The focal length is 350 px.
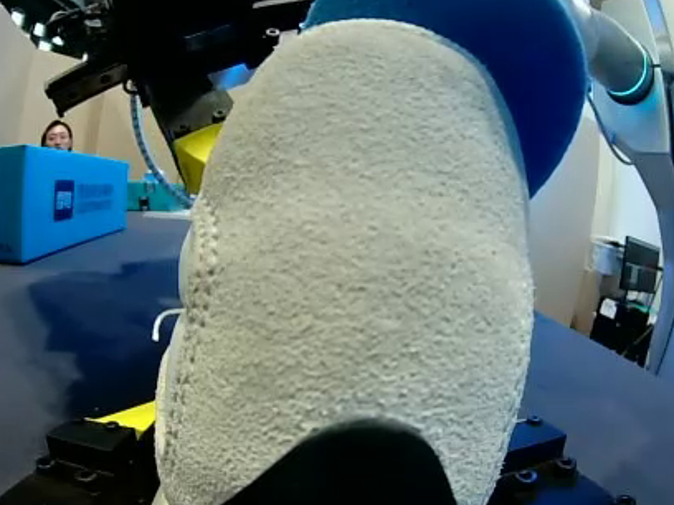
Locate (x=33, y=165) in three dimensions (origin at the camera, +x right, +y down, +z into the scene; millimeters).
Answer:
(-347, -108, 282)

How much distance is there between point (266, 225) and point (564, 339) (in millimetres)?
370

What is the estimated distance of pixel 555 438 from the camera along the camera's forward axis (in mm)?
63

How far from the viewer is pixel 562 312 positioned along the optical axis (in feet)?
7.999

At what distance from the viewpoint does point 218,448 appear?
0.043 m

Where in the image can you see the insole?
(478, 15)

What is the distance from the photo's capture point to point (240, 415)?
43 millimetres

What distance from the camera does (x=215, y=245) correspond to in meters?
0.051

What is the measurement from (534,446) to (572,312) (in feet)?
10.276

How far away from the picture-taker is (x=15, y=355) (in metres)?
0.129

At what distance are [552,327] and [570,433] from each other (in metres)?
0.235

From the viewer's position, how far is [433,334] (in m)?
0.045

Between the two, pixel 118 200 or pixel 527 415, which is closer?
pixel 527 415

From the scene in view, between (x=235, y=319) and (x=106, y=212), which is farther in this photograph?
(x=106, y=212)

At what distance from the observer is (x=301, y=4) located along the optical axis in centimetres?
13.2

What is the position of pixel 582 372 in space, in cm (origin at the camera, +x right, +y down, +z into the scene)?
(20.7, 9.5, 22.6)

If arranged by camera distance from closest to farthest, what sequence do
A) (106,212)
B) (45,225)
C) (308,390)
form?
(308,390) → (45,225) → (106,212)
